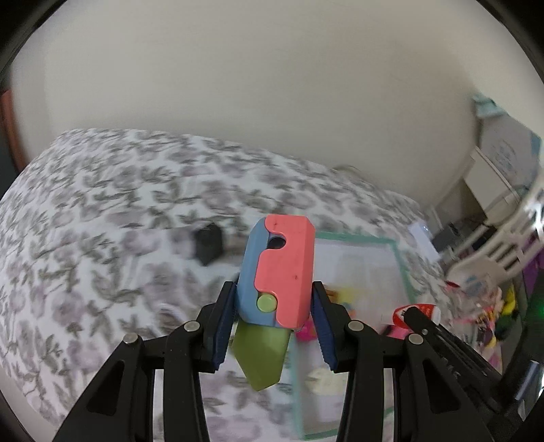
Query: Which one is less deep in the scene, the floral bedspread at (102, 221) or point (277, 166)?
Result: floral bedspread at (102, 221)
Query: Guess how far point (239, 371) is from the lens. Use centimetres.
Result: 20.9
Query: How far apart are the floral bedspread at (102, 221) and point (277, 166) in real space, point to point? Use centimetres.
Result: 37.7
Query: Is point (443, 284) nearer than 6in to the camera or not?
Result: no
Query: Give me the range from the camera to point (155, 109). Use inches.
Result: 17.0
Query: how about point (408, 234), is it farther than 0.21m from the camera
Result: yes
